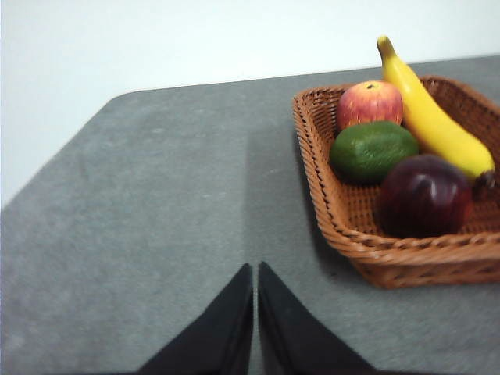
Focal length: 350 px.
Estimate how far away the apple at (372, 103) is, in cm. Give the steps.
Physical size: about 6.4 cm
Edges: (338, 107), (401, 101)
Size in the image = sqrt((401 - 338)^2 + (107 - 101)^2) = 63 px
Distance = focal length * physical size / size in the image = 350 * 6.4 / 63 = 35.6 cm
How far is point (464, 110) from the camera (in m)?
0.380
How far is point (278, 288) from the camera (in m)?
0.101
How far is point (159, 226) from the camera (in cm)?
33.5
